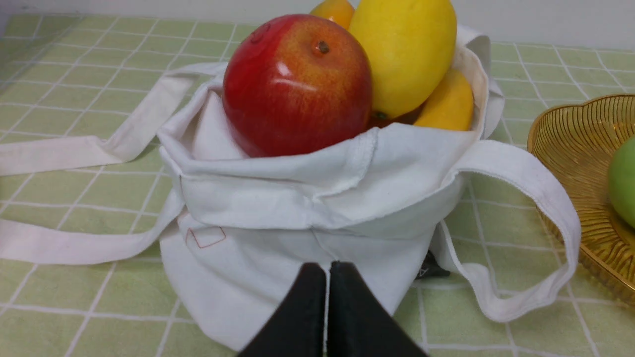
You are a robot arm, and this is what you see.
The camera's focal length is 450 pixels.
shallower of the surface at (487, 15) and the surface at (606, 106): The surface at (606, 106).
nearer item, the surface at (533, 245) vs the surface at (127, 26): The surface at (533, 245).
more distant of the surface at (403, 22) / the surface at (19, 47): The surface at (19, 47).
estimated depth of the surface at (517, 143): 39.8 centimeters.
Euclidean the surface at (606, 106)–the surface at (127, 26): 51.6 centimeters.
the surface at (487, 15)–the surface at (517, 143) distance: 22.1 centimeters.
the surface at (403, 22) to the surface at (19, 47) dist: 45.7 centimeters.
